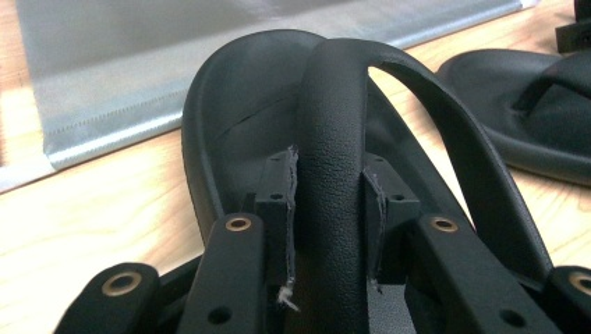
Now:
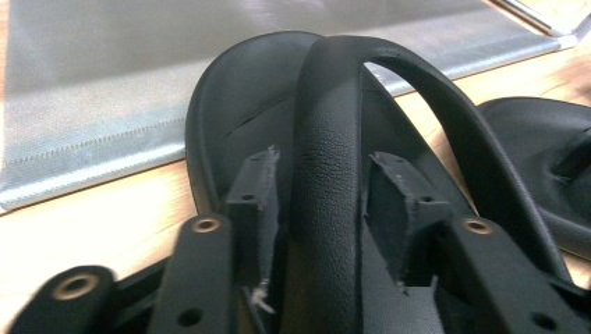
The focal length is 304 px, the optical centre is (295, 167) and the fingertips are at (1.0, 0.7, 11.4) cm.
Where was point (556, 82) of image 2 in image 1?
[519, 38]
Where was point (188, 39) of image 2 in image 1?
[187, 21]
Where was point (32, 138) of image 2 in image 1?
[65, 112]
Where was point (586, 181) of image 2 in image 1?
[540, 114]
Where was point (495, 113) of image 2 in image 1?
[464, 63]
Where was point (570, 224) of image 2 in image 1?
[527, 146]
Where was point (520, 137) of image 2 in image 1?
[485, 82]
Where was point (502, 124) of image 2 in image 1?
[470, 72]
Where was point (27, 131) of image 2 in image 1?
[58, 107]
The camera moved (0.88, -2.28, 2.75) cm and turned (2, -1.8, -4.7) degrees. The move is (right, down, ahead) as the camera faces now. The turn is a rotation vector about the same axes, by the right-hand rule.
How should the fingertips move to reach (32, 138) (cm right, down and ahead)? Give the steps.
Same point in image 1: (65, 112)
Lens distortion: small
Without the rotation = (65, 112) rotated by (-2, 1.8, 4.7) degrees = (86, 106)
Shift in x = 86 − 32 = 54 px
Pixels from centre = 86 − 295 = -209 px
Depth = (focal length × move right − pixels from centre × move ahead) / shift = (304 × 0.88 − (-209) × 2.75) / 54 = (267.52 − (-574.75)) / 54 = 842.27 / 54 = 15.6 cm
Right of the camera ≈ -13.7 cm
Down from the camera ≈ -1.5 cm
From the fingertips = (right, down, depth) − fingertips = (-13.7, -1.5, 15.6) − (1.0, 0.7, 11.4) = (-14.7, -2.2, 4.2) cm
Is that point where the fingertips would close? no
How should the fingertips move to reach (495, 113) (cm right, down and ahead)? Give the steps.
Same point in image 1: (464, 63)
Lens distortion: small
Without the rotation = (464, 63) rotated by (-2, 1.8, 4.7) degrees = (482, 88)
Shift in y = 88 − 113 = -25 px
Pixels from centre = 88 − 167 = -79 px
Depth = (focal length × move down − pixels from centre × move ahead) / shift = (304 × (-2.28) − (-79) × 2.75) / (-25) = (-693.12 − (-217.25)) / (-25) = -475.87 / (-25) = 19.0 cm
Right of the camera = (x − centre x) × depth / focal length = (495 − 295) × 19.0 / 304 = 12.5 cm
Down from the camera = (y − centre y) × depth / focal length = (113 − 167) × 19.0 / 304 = -3.4 cm
From the fingertips = (right, down, depth) − fingertips = (12.5, -3.4, 19.0) − (1.0, 0.7, 11.4) = (11.5, -4.1, 7.6) cm
Is that point where the fingertips would close? no
